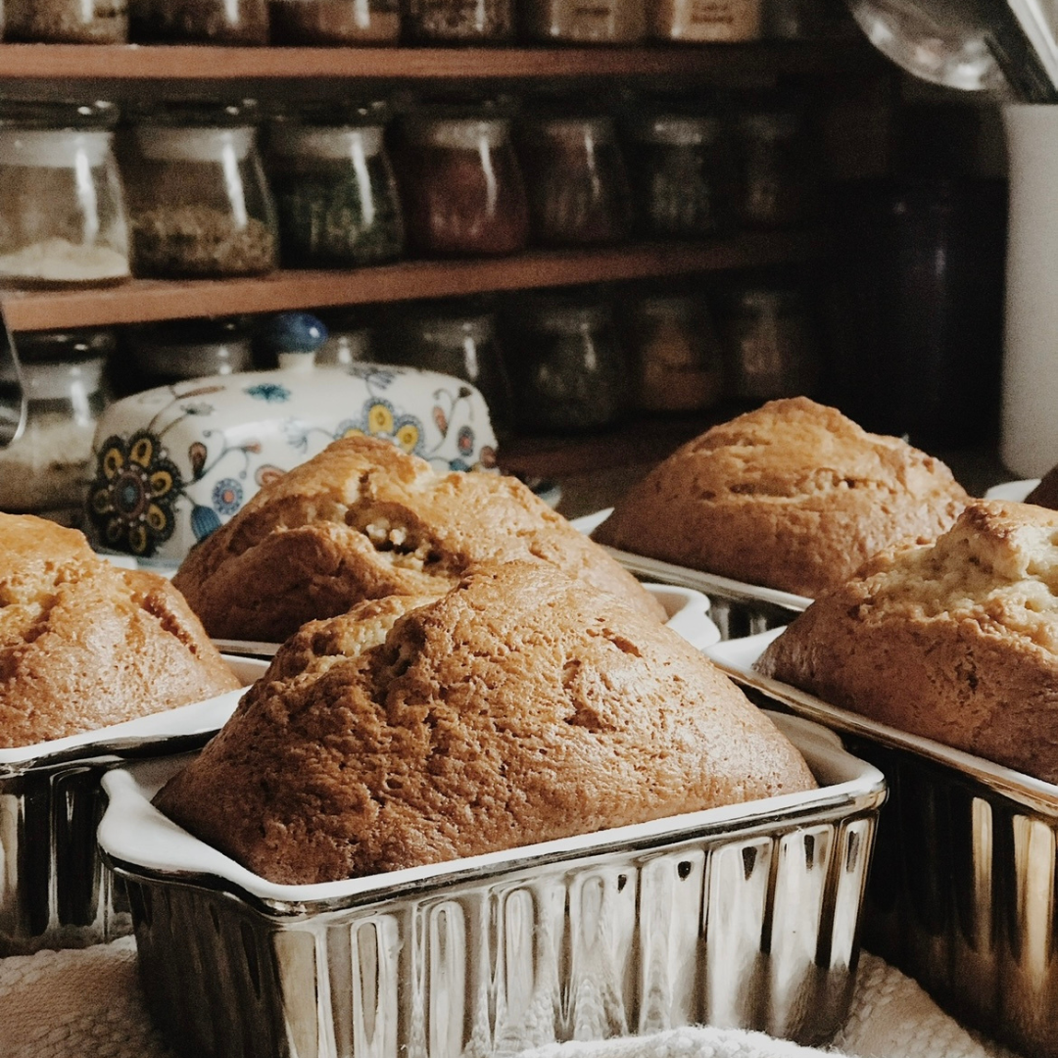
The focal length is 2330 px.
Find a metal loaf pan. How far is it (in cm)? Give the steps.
Position in the image: (719, 591)
Opposite edges: (571, 523), (788, 622)
Apparent span = sqrt((788 - 571)^2 + (622 - 523)^2) = 239 px
Actual span: about 6.8 cm
Depth = focal length * actual span / apparent span = 2330 * 6.8 / 239 = 66.3 cm
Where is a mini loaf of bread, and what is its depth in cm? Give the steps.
Position in the image: (472, 731)
Opposite edges: (160, 794), (747, 699)
Apparent span = sqrt((747 - 160)^2 + (794 - 699)^2) = 595 px
Actual span: about 13.4 cm
Depth = focal length * actual span / apparent span = 2330 * 13.4 / 595 = 52.5 cm
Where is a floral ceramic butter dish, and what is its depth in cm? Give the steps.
Position in the image: (262, 440)
Opposite edges: (90, 485), (474, 389)
Apparent span = sqrt((474 - 90)^2 + (485 - 389)^2) = 396 px
Actual span: about 14.2 cm
Depth = focal length * actual span / apparent span = 2330 * 14.2 / 396 = 83.6 cm
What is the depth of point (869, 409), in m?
1.08
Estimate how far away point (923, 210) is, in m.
1.03
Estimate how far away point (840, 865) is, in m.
0.53
